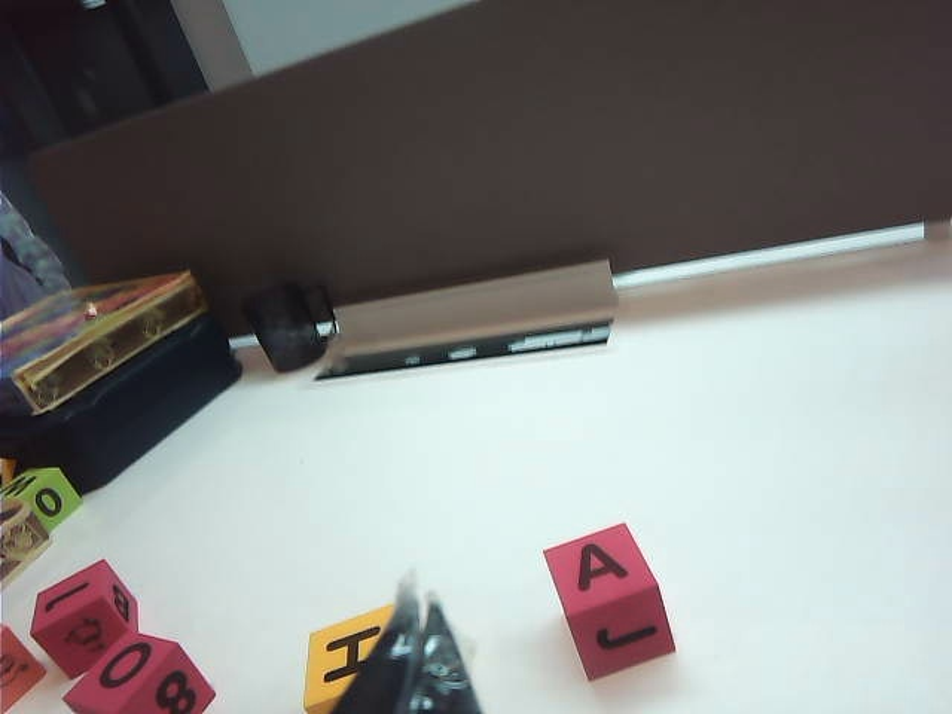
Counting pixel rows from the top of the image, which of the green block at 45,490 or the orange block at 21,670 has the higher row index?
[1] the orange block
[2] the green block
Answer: 1
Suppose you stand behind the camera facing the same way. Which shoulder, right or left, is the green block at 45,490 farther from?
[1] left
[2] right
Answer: 2
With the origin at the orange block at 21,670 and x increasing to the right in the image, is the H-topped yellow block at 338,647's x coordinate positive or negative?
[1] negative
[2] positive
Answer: 2
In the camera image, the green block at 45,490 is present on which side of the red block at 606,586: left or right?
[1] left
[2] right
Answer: 1
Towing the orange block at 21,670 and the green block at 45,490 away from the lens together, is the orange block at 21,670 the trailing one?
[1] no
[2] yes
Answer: 2
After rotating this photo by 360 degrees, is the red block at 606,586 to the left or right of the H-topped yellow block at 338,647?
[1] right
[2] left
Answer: 1
